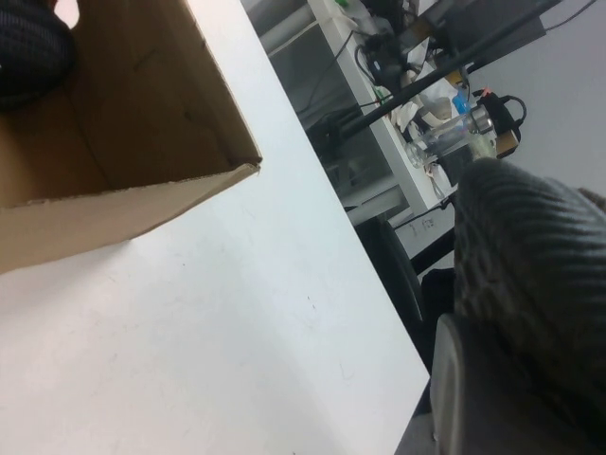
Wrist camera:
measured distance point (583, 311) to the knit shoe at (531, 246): 1.8 centimetres
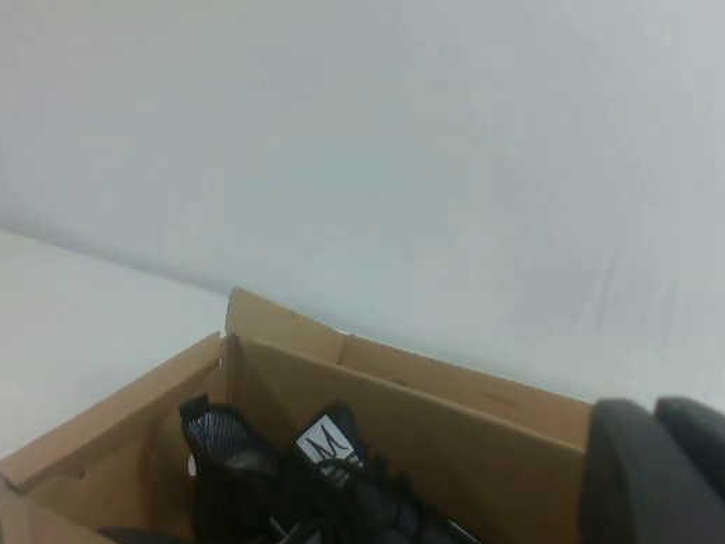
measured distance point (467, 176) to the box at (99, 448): 42.1 centimetres
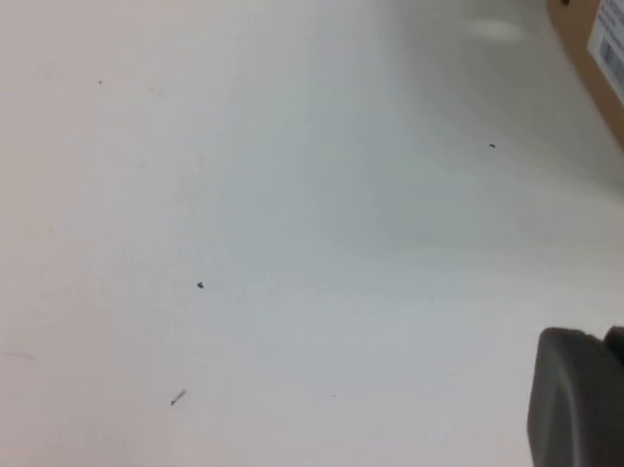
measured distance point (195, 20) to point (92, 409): 27.6 centimetres
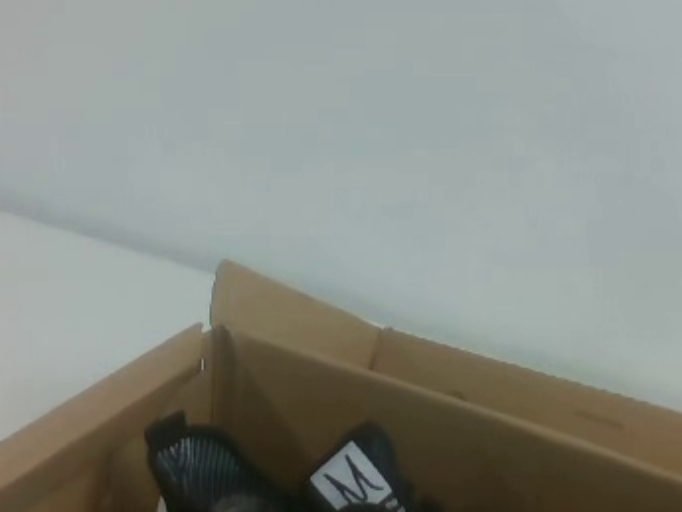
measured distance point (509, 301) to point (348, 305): 13.5 centimetres
